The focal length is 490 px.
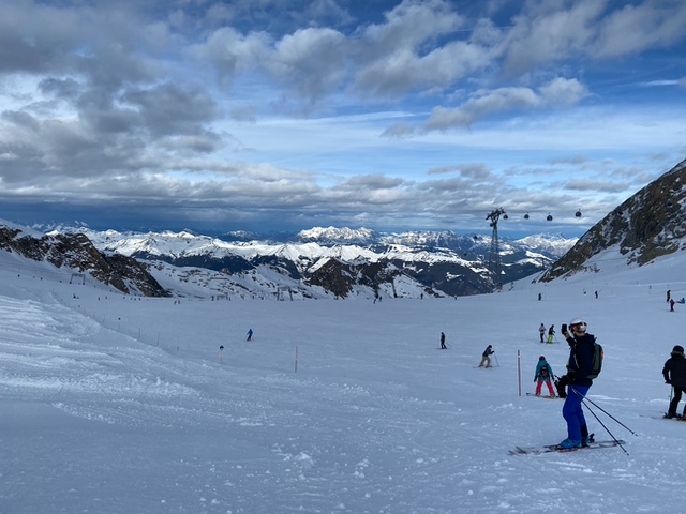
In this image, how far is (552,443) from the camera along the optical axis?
9.49 meters

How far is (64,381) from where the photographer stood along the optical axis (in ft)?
48.9

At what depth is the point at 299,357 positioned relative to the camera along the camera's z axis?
27.0 metres

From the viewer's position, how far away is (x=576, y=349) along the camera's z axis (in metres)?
8.97

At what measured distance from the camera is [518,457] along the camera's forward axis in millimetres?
8492

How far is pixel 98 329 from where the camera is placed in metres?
32.0

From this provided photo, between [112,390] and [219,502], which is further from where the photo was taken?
[112,390]

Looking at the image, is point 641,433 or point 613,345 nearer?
point 641,433

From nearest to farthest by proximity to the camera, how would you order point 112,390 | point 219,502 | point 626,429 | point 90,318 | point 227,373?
point 219,502 → point 626,429 → point 112,390 → point 227,373 → point 90,318

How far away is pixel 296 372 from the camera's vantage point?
21703 mm

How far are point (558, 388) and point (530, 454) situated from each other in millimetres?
6435

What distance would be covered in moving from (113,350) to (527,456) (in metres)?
20.2

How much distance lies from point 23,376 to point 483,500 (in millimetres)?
14382

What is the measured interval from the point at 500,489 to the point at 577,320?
3.71 m

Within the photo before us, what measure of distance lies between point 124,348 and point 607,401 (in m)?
21.2

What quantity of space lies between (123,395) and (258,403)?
12.4ft

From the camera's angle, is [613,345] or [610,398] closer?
[610,398]

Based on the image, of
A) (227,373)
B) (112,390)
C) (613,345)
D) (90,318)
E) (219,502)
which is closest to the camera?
(219,502)

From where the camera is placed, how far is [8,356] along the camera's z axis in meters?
18.1

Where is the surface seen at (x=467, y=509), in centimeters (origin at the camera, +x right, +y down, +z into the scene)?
(161, 326, 631)

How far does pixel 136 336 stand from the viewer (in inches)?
1321

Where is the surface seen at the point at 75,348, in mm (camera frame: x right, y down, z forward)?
(-12053, 4130, 22031)

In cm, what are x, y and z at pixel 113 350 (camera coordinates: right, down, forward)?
(-1084, 442, 2305)
